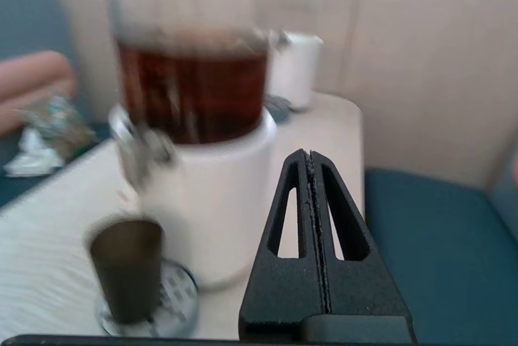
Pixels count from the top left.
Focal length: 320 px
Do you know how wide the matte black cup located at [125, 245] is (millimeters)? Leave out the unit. 62
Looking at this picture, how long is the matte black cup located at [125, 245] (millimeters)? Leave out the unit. 120
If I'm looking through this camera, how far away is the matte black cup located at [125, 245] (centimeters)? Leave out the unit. 35.8
